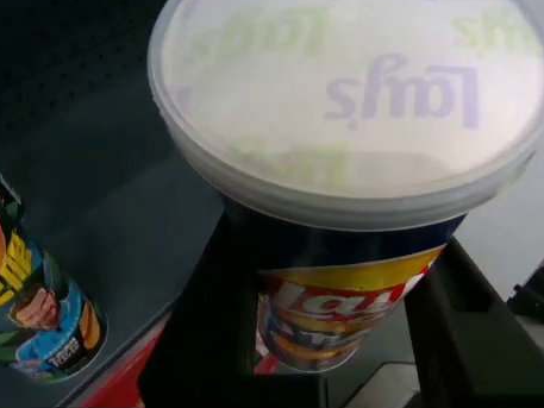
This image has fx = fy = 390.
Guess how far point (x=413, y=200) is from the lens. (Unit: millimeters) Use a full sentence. The z-distance from the camera to point (x=413, y=200) is 52 millimeters.
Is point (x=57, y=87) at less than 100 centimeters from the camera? Yes.
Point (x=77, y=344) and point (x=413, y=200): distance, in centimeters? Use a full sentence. Measured point to point, point (x=77, y=344) and point (x=413, y=200) are 28.4 centimeters apart.
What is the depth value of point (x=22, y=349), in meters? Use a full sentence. In this image, the depth of point (x=22, y=349) is roughly 0.240 meters.
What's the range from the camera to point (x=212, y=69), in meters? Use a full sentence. Point (x=212, y=69) appears at a camera distance of 0.063 meters.
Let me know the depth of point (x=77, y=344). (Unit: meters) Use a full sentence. From the lens, point (x=77, y=344) is about 0.272 meters away.
